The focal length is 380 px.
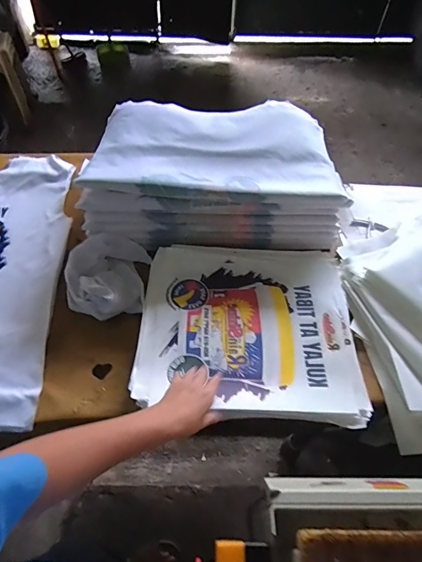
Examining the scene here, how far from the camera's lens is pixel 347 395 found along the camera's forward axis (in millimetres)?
661

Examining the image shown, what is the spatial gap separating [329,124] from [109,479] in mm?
2416

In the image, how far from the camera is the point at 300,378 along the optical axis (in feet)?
2.219

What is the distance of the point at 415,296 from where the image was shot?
0.747m

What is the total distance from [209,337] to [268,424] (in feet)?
2.689

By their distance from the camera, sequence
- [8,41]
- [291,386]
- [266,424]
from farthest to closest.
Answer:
[8,41] > [266,424] > [291,386]

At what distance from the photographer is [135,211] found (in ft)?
2.665

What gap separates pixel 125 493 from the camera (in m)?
1.194

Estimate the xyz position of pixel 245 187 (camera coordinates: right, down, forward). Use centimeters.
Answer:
(7.0, -19.2, 78.2)

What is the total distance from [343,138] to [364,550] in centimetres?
245.9

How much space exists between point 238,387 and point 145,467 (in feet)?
2.600

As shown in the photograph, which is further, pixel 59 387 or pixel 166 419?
pixel 59 387

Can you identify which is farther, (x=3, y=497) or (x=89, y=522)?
(x=89, y=522)

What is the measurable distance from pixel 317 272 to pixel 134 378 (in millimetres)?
434

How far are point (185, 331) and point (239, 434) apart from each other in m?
0.814

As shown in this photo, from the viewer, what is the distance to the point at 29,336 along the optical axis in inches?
28.84

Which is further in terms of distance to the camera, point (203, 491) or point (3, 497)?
point (203, 491)

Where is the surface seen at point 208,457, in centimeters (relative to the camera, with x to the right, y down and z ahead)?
(-0.8, 60.4, 129.9)

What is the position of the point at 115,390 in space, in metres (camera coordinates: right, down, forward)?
(-0.175, 0.201, 0.698)

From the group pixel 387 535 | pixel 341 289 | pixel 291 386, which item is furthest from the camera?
pixel 341 289

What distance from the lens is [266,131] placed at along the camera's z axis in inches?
34.65

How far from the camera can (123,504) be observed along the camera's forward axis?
3.848ft

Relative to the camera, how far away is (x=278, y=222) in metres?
0.836
